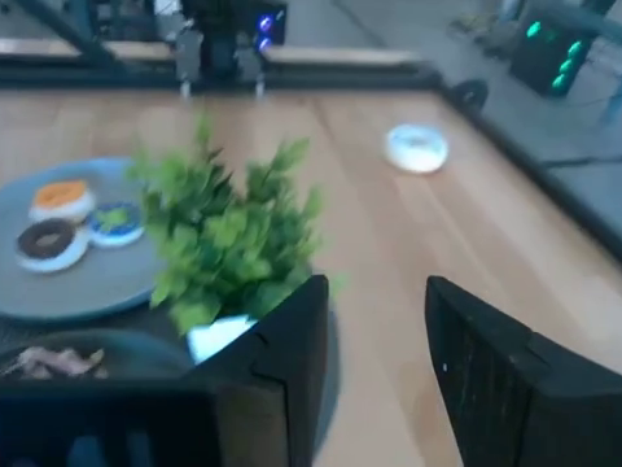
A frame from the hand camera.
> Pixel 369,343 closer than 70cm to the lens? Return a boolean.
True
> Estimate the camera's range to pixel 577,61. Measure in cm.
311.9cm.
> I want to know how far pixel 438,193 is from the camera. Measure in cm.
48.9cm.
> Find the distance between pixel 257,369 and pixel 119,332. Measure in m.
0.253m.
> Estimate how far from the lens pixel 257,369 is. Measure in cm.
6.2cm.
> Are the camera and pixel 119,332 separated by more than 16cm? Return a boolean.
True
